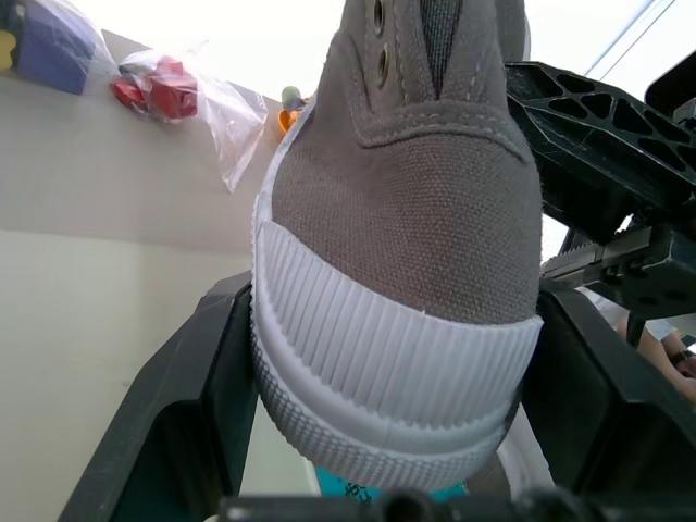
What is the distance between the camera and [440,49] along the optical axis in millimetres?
68

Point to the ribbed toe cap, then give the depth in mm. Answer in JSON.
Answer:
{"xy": [397, 359], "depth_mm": 61}

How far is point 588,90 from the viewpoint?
0.112 meters

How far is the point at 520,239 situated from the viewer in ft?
0.217

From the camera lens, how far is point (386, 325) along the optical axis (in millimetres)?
61

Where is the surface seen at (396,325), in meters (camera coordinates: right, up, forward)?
(0.007, -0.009, 0.061)

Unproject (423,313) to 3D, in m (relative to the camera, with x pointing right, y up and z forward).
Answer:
(0.011, -0.007, 0.061)

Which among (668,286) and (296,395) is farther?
(668,286)

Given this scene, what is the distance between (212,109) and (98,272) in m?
0.197

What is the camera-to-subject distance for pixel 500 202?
0.065 m

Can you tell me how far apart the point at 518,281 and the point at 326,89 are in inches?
2.14

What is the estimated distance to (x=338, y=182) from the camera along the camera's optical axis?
0.251 feet

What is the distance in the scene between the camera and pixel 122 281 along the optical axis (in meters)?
0.258

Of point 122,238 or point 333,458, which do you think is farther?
point 122,238

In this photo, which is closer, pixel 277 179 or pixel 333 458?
pixel 333 458

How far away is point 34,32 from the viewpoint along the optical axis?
1.056 ft

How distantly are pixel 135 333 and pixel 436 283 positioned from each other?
0.728ft

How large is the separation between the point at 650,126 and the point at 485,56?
0.070 metres
